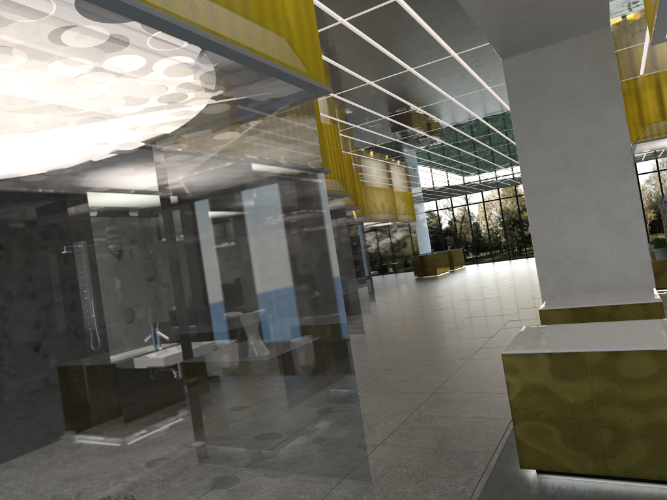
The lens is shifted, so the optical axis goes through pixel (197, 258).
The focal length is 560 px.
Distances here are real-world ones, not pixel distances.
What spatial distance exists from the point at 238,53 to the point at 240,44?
127 millimetres

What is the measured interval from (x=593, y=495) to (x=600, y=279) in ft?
20.8

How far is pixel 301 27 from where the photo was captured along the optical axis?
5.28 m

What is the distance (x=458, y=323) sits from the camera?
14838mm

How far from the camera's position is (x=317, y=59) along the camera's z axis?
18.0ft

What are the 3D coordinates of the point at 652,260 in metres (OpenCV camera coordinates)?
(13.03, 0.07, 15.96)

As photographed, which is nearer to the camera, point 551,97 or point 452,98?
point 551,97

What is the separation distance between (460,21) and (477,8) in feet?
6.35

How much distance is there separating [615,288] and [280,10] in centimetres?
816

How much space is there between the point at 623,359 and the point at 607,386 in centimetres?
26

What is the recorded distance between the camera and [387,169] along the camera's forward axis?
84.4 ft

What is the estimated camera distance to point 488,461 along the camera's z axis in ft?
18.1

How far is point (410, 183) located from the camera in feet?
107

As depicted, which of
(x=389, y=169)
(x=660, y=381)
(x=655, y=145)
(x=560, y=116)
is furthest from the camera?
(x=389, y=169)

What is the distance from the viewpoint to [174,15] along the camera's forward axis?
3663 millimetres

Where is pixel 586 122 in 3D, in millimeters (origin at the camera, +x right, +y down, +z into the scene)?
(6628, -2316, 9480)

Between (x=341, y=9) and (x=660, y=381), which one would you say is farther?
(x=341, y=9)

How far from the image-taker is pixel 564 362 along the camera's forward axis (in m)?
4.76

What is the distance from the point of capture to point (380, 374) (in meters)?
10.1

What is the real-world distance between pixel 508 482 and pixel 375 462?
1.29 meters

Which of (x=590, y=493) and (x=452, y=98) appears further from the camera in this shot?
(x=452, y=98)

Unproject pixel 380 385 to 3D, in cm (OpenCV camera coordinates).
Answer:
(302, 212, 925)

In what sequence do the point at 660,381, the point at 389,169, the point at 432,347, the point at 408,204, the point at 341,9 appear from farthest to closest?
the point at 408,204
the point at 389,169
the point at 432,347
the point at 341,9
the point at 660,381
